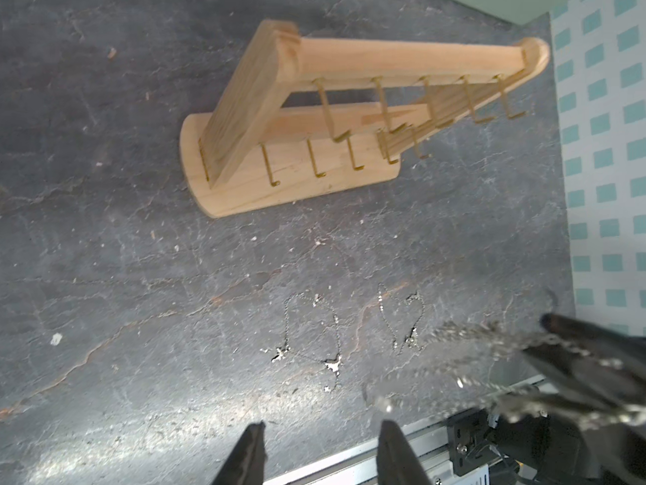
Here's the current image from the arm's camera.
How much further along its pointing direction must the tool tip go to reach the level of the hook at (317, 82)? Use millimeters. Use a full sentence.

The hook at (317, 82) lies ahead of the gripper tips, along the gripper axis, by 128 mm.

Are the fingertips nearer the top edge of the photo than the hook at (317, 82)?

No.

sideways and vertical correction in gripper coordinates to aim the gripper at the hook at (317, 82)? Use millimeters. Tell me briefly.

Move 1 mm to the left and 85 mm up.

